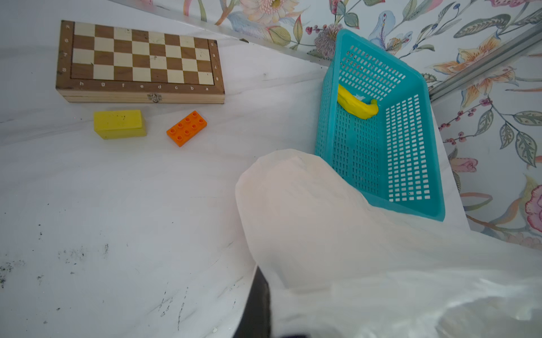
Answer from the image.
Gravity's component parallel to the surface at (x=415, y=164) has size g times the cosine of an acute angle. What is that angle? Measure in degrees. 16°
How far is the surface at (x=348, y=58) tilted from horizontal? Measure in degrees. 78°
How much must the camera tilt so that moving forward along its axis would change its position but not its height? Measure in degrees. 64°
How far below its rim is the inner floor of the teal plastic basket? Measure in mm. 103 millimetres
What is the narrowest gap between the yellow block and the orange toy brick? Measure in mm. 29 millimetres
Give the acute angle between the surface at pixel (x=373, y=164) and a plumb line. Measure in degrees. 89°
